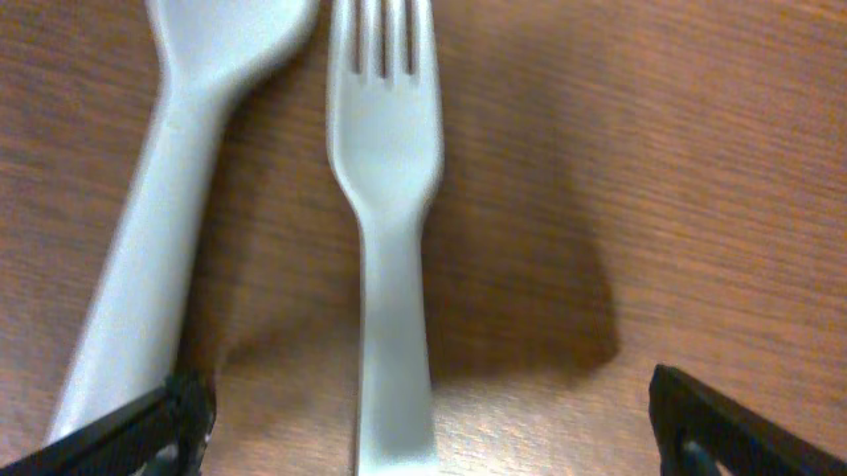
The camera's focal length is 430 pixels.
(1) Tell me which way, left or right, the TCP should go for the pale plastic spoon. Tell me briefly.
Solution: Hmm, left.
(2) Move the end effector until it points at the white fork — how far in each direction, sideways and vertical? Tell me briefly.
Solution: 0.008 metres to the left and 0.056 metres up to line up with the white fork.
(3) The white fork — how far ahead of the fingertips along the approach axis? Tell me briefly.
Solution: It's 0.030 metres.
(4) which way in the cam pic up or down so the jaws face the pale plastic spoon
Tell me briefly.
Solution: Nudge it up.
